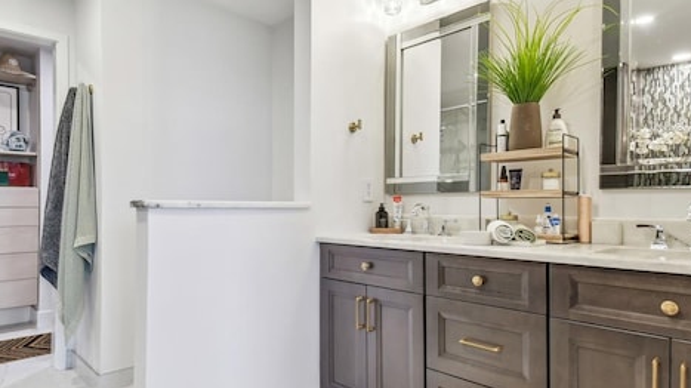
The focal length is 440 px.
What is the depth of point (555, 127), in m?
1.843
